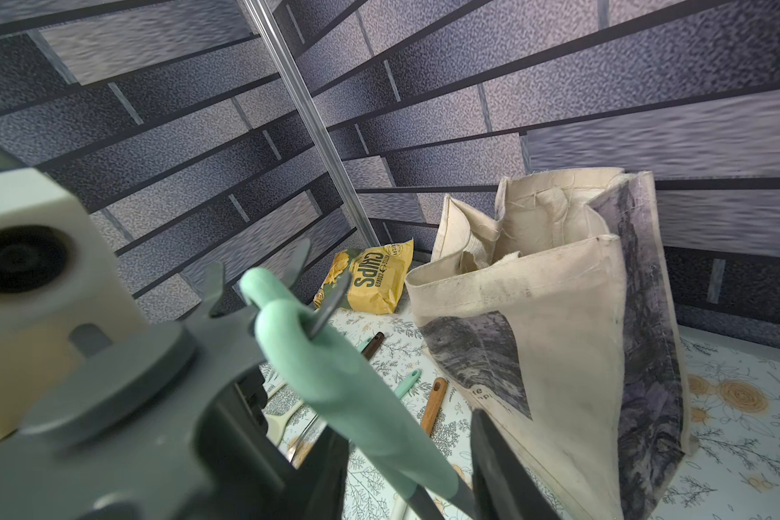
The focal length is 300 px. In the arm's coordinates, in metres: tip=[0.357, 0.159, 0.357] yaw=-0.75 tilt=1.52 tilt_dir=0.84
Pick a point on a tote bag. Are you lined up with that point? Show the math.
Tote bag: at (540, 297)
Going straight down, the gripper lands at: (406, 426)
Error right in the image ≈ 0.080 m
Error up in the image ≈ 0.129 m
Image right, in the arm's axes = (cos(yaw), sin(yaw)) = (cos(-0.75), sin(-0.75)) = (0.732, -0.682)
Image up, in the arm's axes = (-sin(yaw), cos(yaw)) = (0.682, 0.732)
Move = error right * image right + error up * image up = 0.080 * (0.732, -0.682) + 0.129 * (0.682, 0.732) = (0.147, 0.040) m
Goal = tip + move = (0.357, 0.159) + (0.147, 0.040) = (0.504, 0.199) m
Distance to move = sqrt(0.147^2 + 0.040^2) = 0.152 m
Lined up (within 0.02 m)? 0.152 >= 0.02, so no
